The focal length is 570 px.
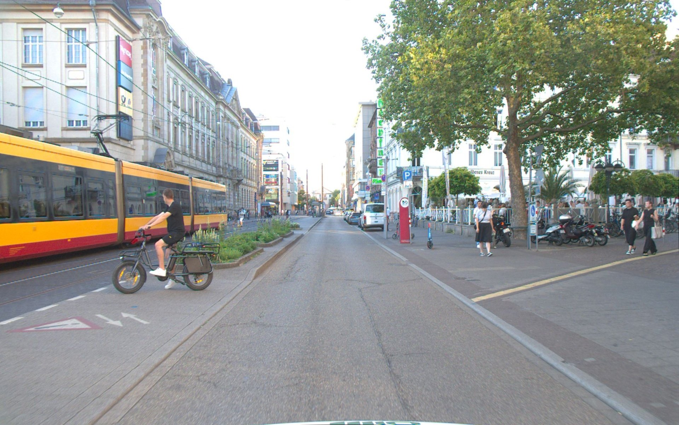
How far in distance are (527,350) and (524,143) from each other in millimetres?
25994

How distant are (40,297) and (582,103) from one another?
27.1m

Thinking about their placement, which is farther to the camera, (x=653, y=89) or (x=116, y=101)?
(x=116, y=101)

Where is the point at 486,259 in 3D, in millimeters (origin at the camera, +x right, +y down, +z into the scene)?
(4478, 1501, 18043)

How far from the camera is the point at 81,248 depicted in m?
17.9

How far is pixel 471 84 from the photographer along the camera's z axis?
24328 mm

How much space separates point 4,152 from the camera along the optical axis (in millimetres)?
13736

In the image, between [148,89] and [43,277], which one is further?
[148,89]

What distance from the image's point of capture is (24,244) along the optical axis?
14499mm

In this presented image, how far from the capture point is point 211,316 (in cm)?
848

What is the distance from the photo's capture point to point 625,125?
96.7ft

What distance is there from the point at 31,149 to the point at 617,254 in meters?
17.7

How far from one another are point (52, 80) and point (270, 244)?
32.9m

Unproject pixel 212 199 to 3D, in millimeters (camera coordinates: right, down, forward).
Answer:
(-8851, -612, 38057)

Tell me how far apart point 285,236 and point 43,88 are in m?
27.8

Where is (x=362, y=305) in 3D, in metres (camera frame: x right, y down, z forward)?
(0.29, 1.53, 9.54)

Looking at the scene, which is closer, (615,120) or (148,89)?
(615,120)

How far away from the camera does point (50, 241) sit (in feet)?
52.2

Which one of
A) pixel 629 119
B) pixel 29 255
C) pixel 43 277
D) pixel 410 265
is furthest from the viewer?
pixel 629 119

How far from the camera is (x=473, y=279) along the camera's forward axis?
13.2 metres

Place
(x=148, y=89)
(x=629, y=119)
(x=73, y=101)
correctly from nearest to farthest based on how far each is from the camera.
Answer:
1. (x=629, y=119)
2. (x=73, y=101)
3. (x=148, y=89)

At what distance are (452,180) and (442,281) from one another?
25.4 m

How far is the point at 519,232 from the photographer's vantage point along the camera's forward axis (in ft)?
85.0
